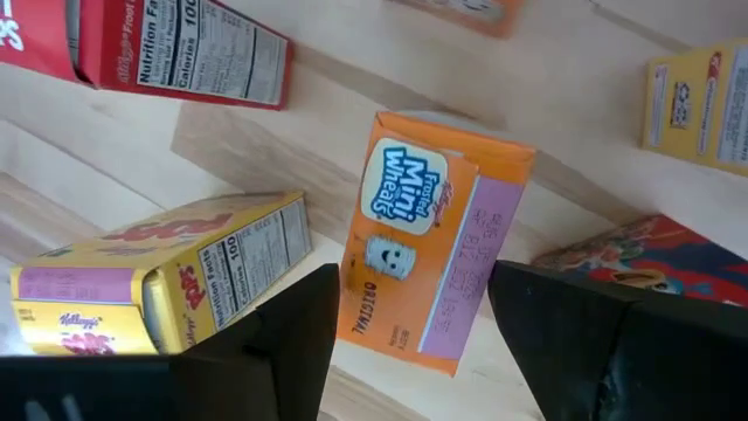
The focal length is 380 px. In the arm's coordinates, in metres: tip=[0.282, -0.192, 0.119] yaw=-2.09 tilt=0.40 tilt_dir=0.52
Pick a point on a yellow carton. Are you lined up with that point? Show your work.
Yellow carton: pixel (164, 275)
Going straight down, the gripper lands at: (412, 280)
Gap right in the picture ≈ -0.089 m
Gap up in the picture ≈ -0.006 m
Picture right, in the arm's axes = (cos(yaw), sin(yaw)) = (cos(-2.09), sin(-2.09)) = (-0.496, -0.868)
Picture up, in the arm's axes = (-sin(yaw), cos(yaw)) = (0.868, -0.496)
Move = gap right · picture right + gap up · picture up = -0.089 · (-0.496, -0.868) + (-0.006) · (0.868, -0.496) = (0.039, 0.080) m
Goal = tip + move = (0.282, -0.192) + (0.039, 0.080) = (0.321, -0.112) m
Distance to move = √(0.039² + 0.080²) = 0.089 m
Lined up (within 0.02 m)? 0.089 ≥ 0.02, so no
